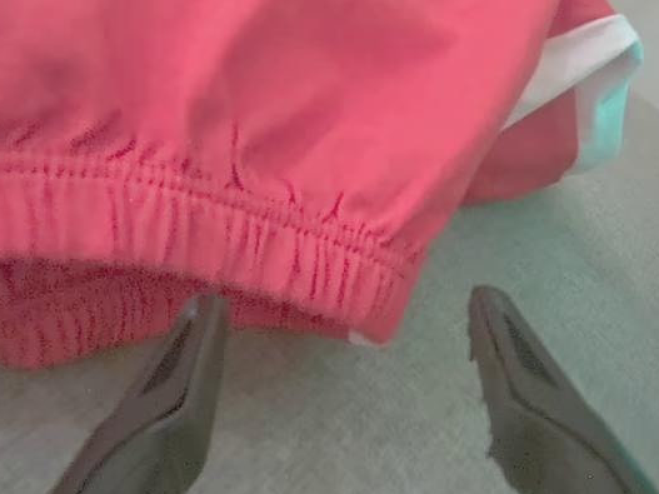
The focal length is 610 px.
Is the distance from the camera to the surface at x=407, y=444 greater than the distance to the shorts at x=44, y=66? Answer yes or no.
Yes
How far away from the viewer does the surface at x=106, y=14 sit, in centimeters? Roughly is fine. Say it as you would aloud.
Eleven centimetres
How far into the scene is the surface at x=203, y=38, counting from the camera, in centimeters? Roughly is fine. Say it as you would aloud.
Twelve centimetres
